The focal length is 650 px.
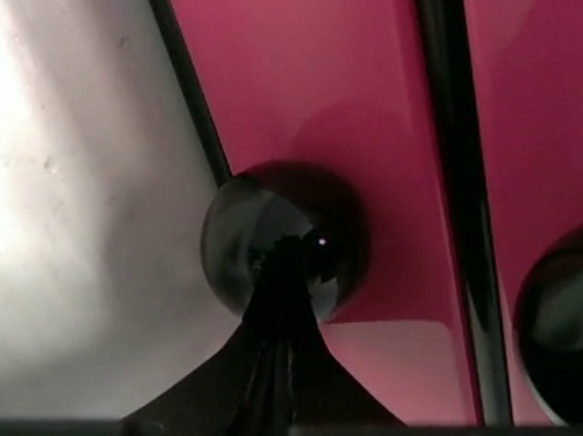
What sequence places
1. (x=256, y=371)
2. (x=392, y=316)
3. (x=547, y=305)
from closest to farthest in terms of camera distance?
(x=547, y=305)
(x=256, y=371)
(x=392, y=316)

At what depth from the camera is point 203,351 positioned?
0.488 feet

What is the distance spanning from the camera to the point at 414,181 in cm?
10.7

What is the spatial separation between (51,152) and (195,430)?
6.2cm

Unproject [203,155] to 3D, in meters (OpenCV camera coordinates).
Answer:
(-0.019, -0.013, 0.140)

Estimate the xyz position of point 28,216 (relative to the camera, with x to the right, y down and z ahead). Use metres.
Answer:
(-0.045, 0.000, 0.112)

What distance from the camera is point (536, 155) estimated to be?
8.6 centimetres

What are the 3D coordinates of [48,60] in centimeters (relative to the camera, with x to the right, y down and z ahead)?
(-4.1, -2.7, 11.0)

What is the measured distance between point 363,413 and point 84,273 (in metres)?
0.065

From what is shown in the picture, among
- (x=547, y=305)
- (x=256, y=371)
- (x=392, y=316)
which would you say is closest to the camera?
(x=547, y=305)

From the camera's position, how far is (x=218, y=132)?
12.7cm

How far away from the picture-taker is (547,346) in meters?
0.078

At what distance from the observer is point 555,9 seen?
2.93 inches

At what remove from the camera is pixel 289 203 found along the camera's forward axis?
10.9 centimetres

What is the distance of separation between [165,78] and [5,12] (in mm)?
33

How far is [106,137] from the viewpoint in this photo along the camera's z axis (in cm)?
12.1

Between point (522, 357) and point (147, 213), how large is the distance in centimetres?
7.9

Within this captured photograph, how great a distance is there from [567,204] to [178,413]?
0.192 feet

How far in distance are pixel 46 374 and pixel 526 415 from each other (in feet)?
0.299

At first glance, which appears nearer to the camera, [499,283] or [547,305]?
[547,305]

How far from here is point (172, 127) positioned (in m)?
0.133

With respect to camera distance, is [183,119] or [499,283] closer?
[499,283]
